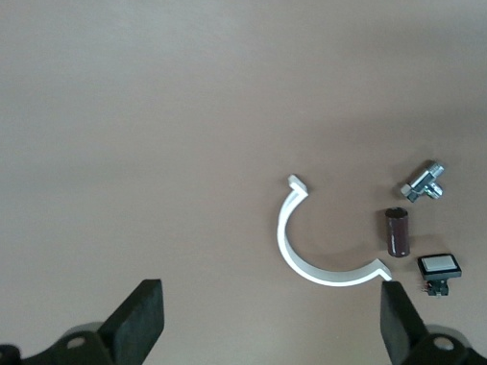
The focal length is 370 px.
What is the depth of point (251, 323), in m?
0.572
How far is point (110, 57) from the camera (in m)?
0.442
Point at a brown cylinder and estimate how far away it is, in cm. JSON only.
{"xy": [395, 214], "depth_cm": 48.2}
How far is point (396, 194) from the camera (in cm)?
49.2
